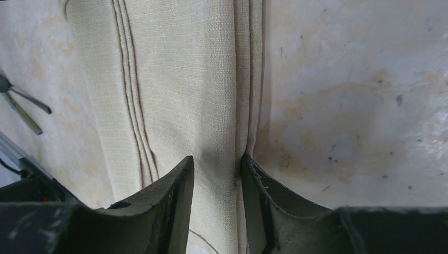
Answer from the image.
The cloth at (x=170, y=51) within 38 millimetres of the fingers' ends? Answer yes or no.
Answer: no
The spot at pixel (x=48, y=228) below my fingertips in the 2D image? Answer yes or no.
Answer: yes
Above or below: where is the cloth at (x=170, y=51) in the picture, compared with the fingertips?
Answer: above
